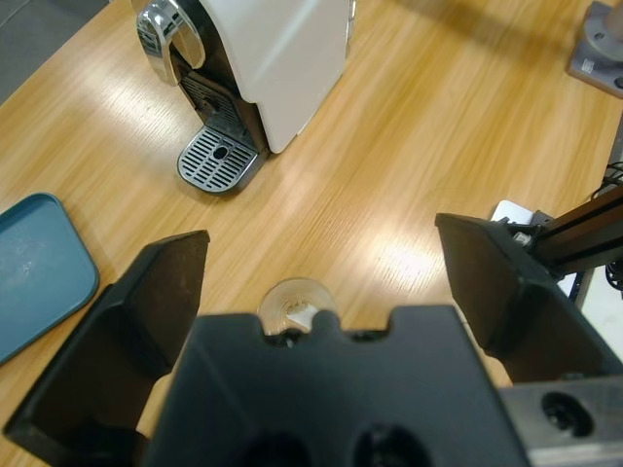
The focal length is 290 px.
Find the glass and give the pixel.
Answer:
[296,305]

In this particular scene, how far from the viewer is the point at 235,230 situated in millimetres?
358

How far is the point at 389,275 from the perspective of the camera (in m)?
0.340

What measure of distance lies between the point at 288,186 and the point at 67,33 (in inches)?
78.96

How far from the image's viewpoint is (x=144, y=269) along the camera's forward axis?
0.082m

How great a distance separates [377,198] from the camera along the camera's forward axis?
36.7cm

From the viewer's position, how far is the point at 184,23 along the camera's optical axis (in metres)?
0.207

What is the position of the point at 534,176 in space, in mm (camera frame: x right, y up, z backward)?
(282, 99, -373)

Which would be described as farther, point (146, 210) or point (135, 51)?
point (135, 51)

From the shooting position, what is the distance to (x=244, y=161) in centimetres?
35.5

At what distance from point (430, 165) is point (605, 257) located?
0.677ft

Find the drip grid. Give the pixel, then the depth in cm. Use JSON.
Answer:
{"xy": [219, 157], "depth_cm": 36.2}

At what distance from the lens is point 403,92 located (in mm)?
412

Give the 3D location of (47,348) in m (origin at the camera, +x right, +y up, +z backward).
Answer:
(-0.305, -0.109, -0.319)

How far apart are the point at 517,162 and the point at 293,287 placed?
34.1 centimetres

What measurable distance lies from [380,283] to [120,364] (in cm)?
29.2

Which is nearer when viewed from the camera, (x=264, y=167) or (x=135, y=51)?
(x=264, y=167)

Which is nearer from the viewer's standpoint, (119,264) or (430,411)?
(430,411)

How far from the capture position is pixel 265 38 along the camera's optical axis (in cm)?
24.2
